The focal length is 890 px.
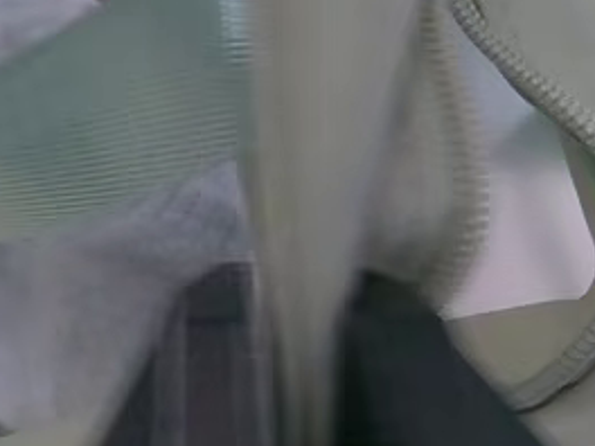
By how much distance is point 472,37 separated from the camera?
0.353 feet

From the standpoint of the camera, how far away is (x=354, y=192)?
0.08 metres

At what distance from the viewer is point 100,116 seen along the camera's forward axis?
106 millimetres

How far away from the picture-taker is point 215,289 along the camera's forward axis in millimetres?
78

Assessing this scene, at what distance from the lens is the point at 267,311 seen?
0.08 metres

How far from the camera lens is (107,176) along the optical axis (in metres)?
0.11

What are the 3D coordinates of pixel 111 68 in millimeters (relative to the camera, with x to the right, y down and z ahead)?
(-21, -18, 100)

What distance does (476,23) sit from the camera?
0.353 ft

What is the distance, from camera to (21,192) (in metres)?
0.12

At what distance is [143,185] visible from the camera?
110mm
